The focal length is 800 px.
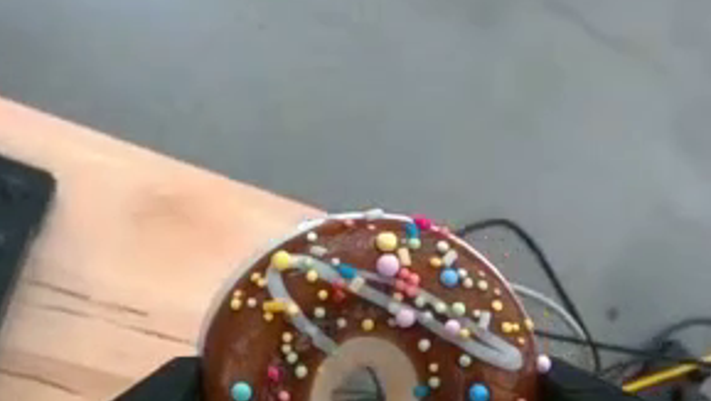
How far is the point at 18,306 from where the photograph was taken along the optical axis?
0.287 metres

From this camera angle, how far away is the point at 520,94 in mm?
1415

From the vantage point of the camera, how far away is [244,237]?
1.053 ft

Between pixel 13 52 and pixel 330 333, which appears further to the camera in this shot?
pixel 13 52

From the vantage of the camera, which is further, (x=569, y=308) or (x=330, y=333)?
(x=569, y=308)

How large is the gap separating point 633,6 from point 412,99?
1.623ft

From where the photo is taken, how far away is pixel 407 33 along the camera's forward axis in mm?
1368

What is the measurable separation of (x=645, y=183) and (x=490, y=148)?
30.6 cm

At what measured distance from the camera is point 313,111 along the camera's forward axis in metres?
1.285

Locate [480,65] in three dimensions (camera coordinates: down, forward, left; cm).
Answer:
(-22.7, 140.2, -21.1)

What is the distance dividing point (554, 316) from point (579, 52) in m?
0.474

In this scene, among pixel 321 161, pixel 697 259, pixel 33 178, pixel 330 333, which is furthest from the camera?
pixel 697 259

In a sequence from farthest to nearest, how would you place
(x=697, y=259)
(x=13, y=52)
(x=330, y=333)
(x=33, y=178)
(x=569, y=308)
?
(x=697, y=259) > (x=569, y=308) > (x=13, y=52) > (x=33, y=178) > (x=330, y=333)

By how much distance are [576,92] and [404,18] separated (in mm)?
337

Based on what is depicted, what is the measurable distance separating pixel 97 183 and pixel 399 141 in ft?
3.394

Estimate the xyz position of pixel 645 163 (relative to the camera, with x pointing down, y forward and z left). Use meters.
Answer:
(-0.062, 1.470, -0.514)

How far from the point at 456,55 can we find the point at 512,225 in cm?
30.2

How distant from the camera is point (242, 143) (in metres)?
1.237

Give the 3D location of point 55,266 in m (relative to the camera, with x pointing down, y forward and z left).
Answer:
(0.025, 0.295, 0.114)

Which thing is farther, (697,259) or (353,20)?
(697,259)

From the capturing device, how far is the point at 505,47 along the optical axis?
4.672 ft

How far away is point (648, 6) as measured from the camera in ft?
5.065

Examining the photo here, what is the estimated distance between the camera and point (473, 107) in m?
1.380
